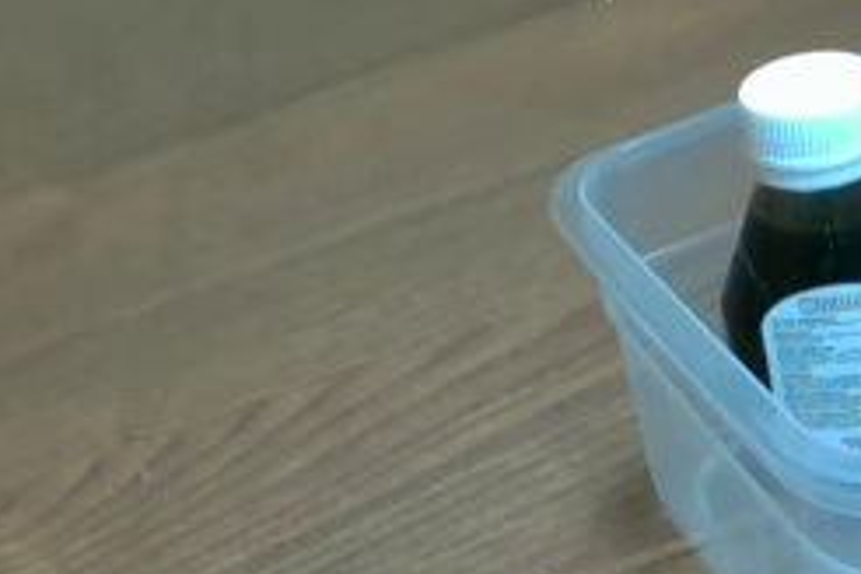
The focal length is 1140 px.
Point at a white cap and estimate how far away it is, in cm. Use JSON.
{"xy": [813, 99], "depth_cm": 25.0}
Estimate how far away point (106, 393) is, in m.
0.435
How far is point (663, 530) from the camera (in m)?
0.304
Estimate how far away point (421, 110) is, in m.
0.558
